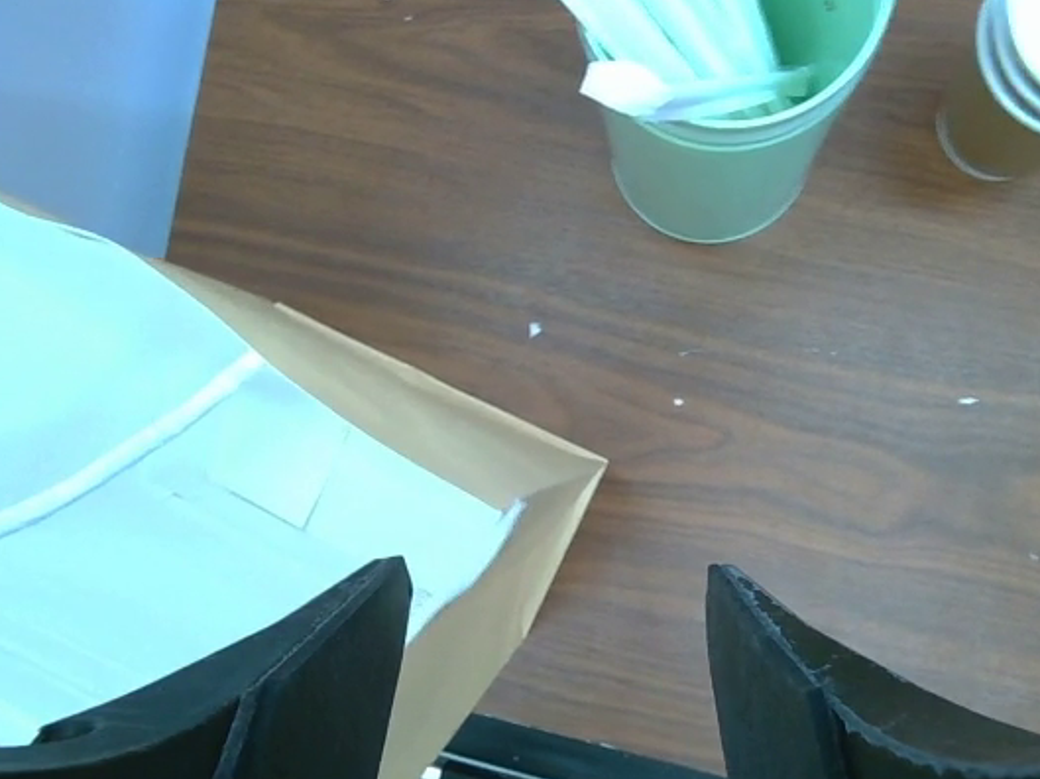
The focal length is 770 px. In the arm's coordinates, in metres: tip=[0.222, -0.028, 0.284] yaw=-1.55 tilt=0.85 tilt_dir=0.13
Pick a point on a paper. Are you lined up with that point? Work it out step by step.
Paper: pixel (158, 496)
Spot straight below the gripper: (629, 496)
Offset right in the picture ≈ -0.264 m
Offset up in the picture ≈ -0.003 m
Picture right, in the arm's axes = (cos(yaw), sin(yaw)) = (cos(-1.55), sin(-1.55)) = (0.021, -1.000)
Picture up, in the arm's axes = (-sin(yaw), cos(yaw)) = (1.000, 0.021)
Move = offset right × picture right + offset up × picture up = -0.264 × (0.021, -1.000) + (-0.003) × (1.000, 0.021) = (-0.009, 0.264) m
Target = tip + move = (0.222, -0.028) + (-0.009, 0.264) = (0.213, 0.236) m
Length of the move = √((-0.009)² + 0.264²) = 0.264 m
Lined up (within 0.02 m)? 0.264 ≥ 0.02, so no
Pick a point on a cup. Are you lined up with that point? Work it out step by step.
Cup: pixel (708, 179)
Spot straight below the gripper: (629, 496)
Offset right in the picture ≈ 0.037 m
Offset up in the picture ≈ 0.137 m
Picture right, in the arm's axes = (cos(yaw), sin(yaw)) = (cos(-1.55), sin(-1.55)) = (0.021, -1.000)
Picture up, in the arm's axes = (-sin(yaw), cos(yaw)) = (1.000, 0.021)
Move = offset right × picture right + offset up × picture up = 0.037 × (0.021, -1.000) + 0.137 × (1.000, 0.021) = (0.138, -0.034) m
Target = tip + move = (0.222, -0.028) + (0.138, -0.034) = (0.360, -0.062) m
Length of the move = √(0.138² + (-0.034)²) = 0.142 m
Lined up (within 0.02 m)? 0.142 ≥ 0.02, so no
